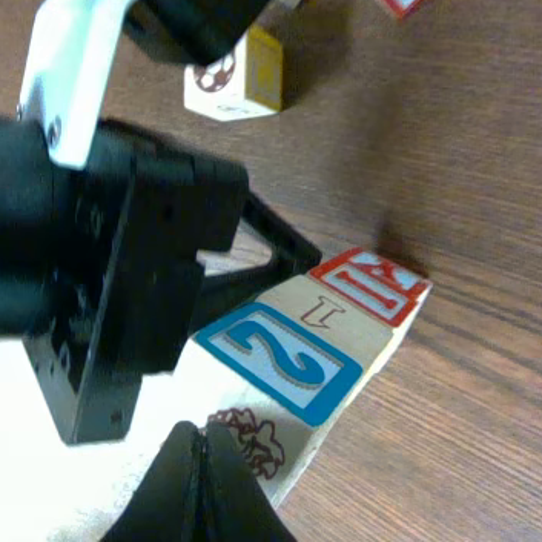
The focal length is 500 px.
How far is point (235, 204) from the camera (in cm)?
10.5
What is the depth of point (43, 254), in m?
0.111
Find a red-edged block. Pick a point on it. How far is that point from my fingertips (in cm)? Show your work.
Where the fingertips would meet: pixel (200, 447), depth ≈ 9.5 cm
Red-edged block: pixel (381, 287), depth ≈ 16.8 cm
Ahead = object depth − fingertip depth = 16.8 − 9.5 = 7.3 cm
Right of the fingertips ≈ 6.1 cm
Down from the fingertips ≈ -2.7 cm
Distance = √(ahead² + right² + down²) = √(7.3² + 6.1² + (-2.7)²) = 9.9 cm
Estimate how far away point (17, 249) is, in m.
0.108
